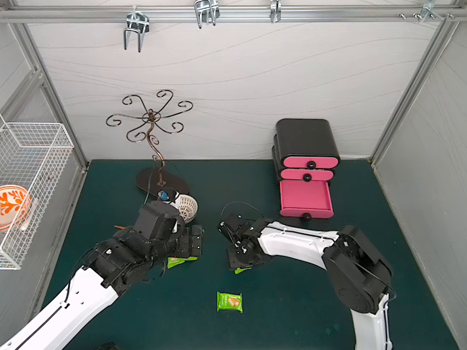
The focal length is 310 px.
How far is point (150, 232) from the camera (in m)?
0.52
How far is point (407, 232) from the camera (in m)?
1.08
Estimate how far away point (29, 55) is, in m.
0.91
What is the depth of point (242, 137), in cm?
119.7
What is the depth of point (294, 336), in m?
0.83
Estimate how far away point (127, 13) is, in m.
0.80
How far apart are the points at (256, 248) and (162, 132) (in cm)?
41.2
